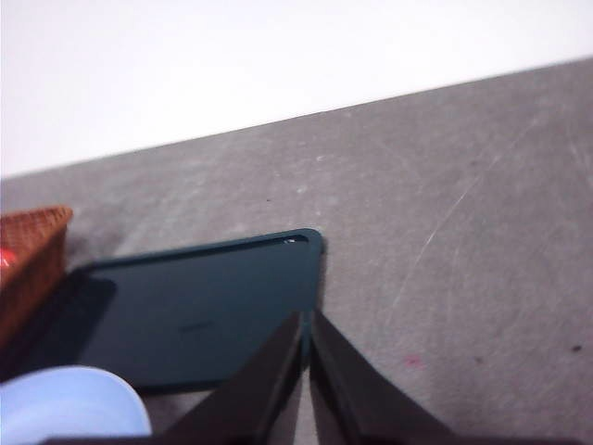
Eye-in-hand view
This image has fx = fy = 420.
What's the z-distance of the spot at pixel 426,360 from the camera?
=> 25.4 centimetres
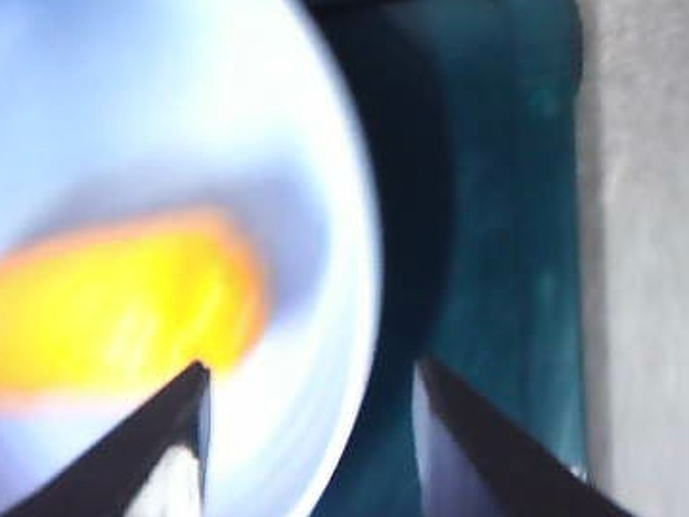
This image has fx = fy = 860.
What's the z-distance of the blurred corn near 87,307 from the camera?
=> 21.1 centimetres
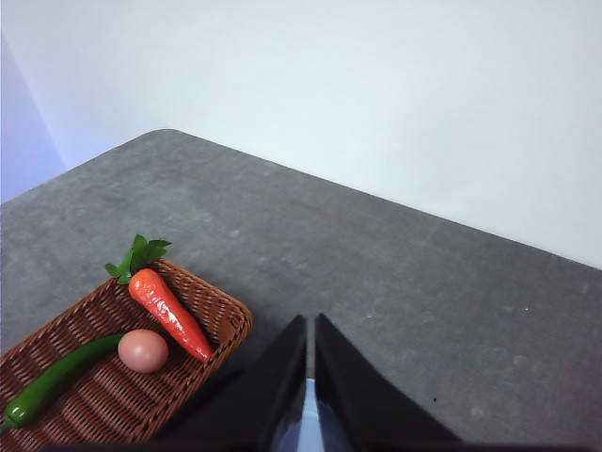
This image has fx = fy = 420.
What's the z-distance of the basket near 102,400 from the camera?
=> 44.5 centimetres
